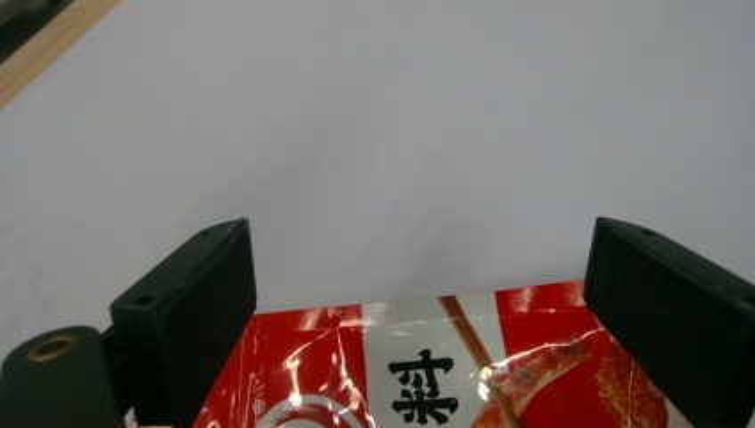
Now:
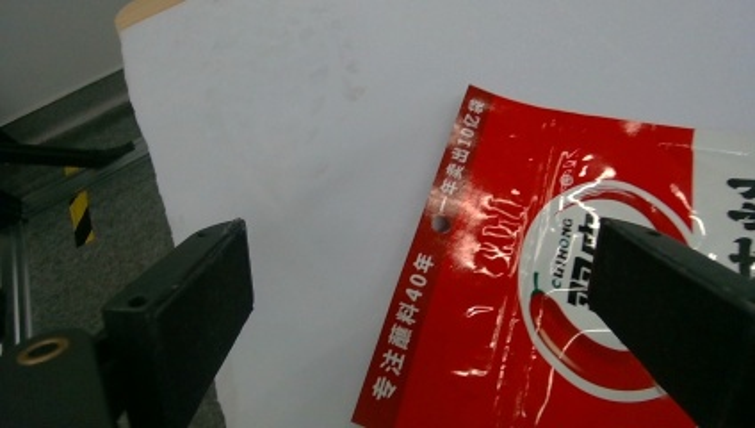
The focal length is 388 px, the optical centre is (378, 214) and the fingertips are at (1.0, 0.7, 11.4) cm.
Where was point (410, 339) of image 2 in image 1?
out of view
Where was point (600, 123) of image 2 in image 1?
[281, 320]
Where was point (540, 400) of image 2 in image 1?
out of view
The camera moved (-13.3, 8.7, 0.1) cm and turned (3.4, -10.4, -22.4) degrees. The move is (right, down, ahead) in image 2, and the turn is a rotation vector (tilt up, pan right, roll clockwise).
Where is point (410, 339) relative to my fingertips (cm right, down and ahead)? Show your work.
Same point in image 1: out of view, so can't triangulate
Depth by eye ≈ 14.3 cm
Right of the camera = (x − centre x) × depth ÷ focal length = (410 − 378) × 14.3 ÷ 388 = 1.2 cm
Down from the camera = (y − centre y) × depth ÷ focal length = (339 − 214) × 14.3 ÷ 388 = 4.6 cm
Offset = (right, down, depth) − fingertips = (1.2, 4.6, 14.3) − (1.0, 0.7, 11.4) = (0.2, 3.9, 2.9) cm
Between the fingers? no
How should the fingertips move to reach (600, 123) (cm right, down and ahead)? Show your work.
Same point in image 1: (281, 320)
Lens distortion: small
Corrected for the turn = (281, 320) rotated by (-3.4, 10.4, 22.4) degrees = (314, 309)
Parallax in x = 314 − 600 = -286 px
Pixels from centre = 314 − 378 = -64 px
Depth = (focal length × move right − pixels from centre × move ahead) ÷ parallax = (388 × (-13.3) − (-64) × 0.1) ÷ (-286) = (-5160.4 − (-6.4)) ÷ (-286) = -5154 ÷ (-286) = 18.0 cm
Right of the camera = (x − centre x) × depth ÷ focal length = (600 − 378) × 18.0 ÷ 388 = 10.3 cm
Down from the camera = (y − centre y) × depth ÷ focal length = (123 − 214) × 18.0 ÷ 388 = -4.2 cm
Offset = (right, down, depth) − fingertips = (10.3, -4.2, 18.0) − (1.0, 0.7, 11.4) = (9.3, -4.9, 6.6) cm
Between the fingers? no
